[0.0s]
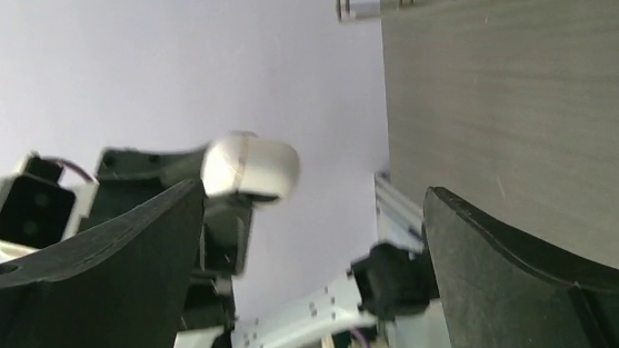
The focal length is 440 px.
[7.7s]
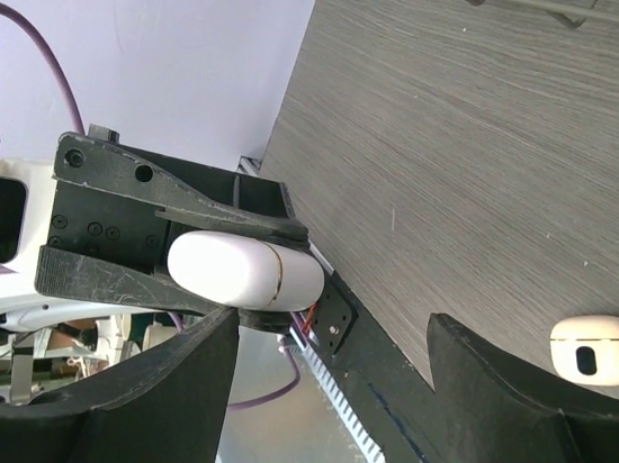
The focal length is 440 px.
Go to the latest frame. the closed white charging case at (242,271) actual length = 5.5 cm
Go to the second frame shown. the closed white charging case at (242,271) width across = 2.2 cm
